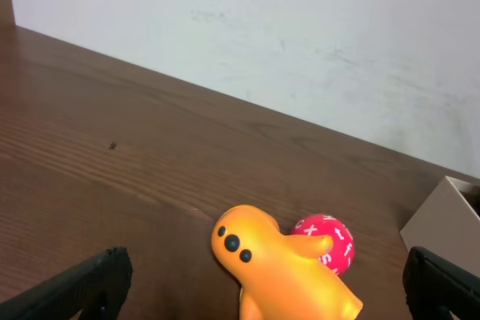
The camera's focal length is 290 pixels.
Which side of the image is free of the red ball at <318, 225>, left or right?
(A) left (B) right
A
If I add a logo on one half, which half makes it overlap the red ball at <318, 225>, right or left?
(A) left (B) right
B
